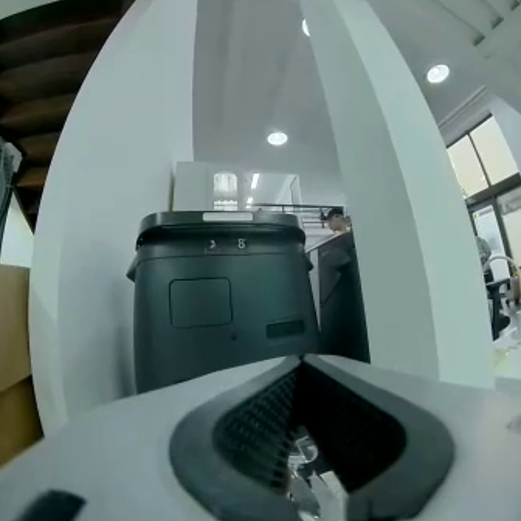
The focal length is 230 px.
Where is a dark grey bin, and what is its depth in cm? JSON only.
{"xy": [222, 301], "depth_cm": 58.1}
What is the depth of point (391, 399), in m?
0.068
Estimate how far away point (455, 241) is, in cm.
46.4
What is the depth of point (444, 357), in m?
0.383
